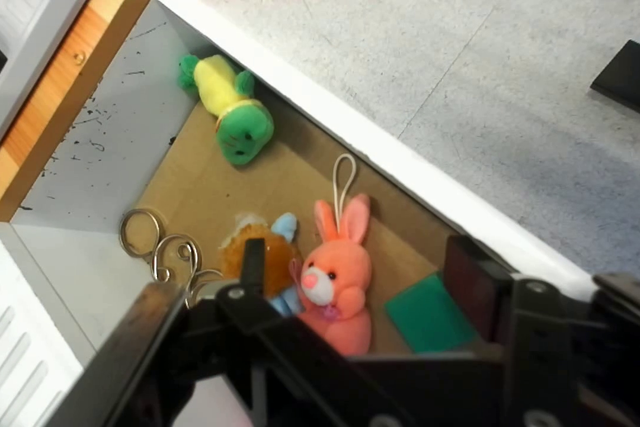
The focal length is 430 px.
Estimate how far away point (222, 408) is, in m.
0.236
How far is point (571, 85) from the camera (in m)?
0.617
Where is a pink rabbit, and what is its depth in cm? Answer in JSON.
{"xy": [332, 277], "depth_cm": 20.6}
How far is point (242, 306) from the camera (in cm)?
11.2
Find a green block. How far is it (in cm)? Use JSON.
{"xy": [425, 313], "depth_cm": 20.6}
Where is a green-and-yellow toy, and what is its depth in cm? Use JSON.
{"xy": [224, 85], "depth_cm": 23.3}
